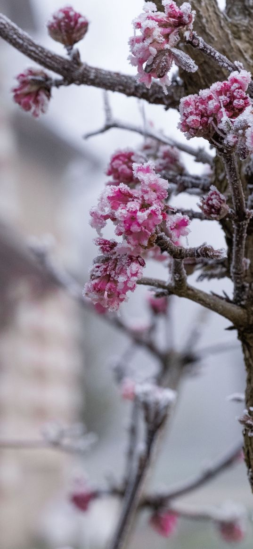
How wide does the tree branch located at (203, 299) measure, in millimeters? Approximately 6 mm.
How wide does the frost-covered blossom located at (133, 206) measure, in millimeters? Approximately 34 mm.
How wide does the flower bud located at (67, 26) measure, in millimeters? Approximately 21 mm.
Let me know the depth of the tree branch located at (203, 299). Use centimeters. It's about 38.5 cm away.
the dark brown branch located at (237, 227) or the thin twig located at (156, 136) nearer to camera The dark brown branch is the nearer one.
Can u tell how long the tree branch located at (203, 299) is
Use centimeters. I'd say 5.4 cm.
